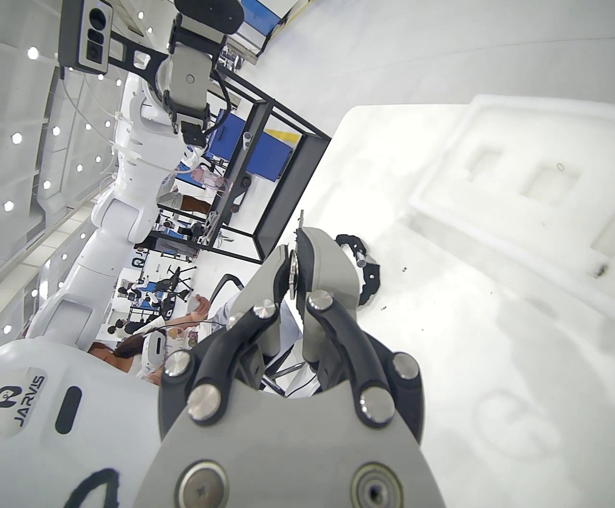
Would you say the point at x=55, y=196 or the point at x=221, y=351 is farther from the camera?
the point at x=55, y=196
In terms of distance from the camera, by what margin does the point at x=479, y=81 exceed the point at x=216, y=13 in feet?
2.5 feet
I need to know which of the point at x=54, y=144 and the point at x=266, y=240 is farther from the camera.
the point at x=54, y=144
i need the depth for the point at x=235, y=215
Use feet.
12.2 feet
